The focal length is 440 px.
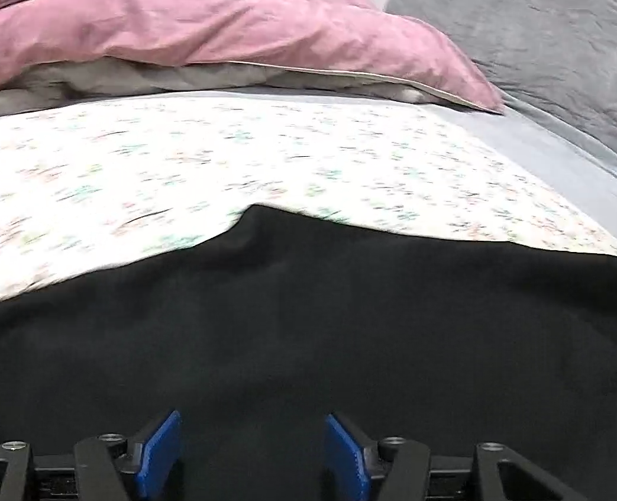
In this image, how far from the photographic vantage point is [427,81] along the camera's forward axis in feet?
2.980

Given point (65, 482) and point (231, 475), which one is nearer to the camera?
point (65, 482)

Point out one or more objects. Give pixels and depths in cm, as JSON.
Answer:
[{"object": "pink duvet", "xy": [60, 20], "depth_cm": 50.1}, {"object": "black pants", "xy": [267, 316], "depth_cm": 22.5}, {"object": "grey pillow", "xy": [592, 50], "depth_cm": 99.0}, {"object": "white floral sheet", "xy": [89, 174], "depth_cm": 36.7}]

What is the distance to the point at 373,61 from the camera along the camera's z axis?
823mm

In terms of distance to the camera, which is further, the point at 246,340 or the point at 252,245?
the point at 252,245

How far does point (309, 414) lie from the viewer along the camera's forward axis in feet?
0.593

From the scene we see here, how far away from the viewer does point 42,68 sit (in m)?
0.527

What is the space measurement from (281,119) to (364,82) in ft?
1.057

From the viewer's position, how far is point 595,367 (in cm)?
25.7

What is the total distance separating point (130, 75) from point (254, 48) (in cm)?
21.1

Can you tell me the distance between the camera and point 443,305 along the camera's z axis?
0.268 m

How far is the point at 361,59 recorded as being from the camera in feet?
2.649

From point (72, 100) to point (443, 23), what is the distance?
137.5 centimetres

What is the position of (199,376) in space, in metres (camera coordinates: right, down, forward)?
(-0.048, 0.055, 0.185)

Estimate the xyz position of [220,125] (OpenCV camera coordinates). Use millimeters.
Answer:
(-105, -157, 530)

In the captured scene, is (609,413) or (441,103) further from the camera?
(441,103)

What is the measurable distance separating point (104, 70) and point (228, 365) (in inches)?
22.42

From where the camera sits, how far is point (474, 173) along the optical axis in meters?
0.580
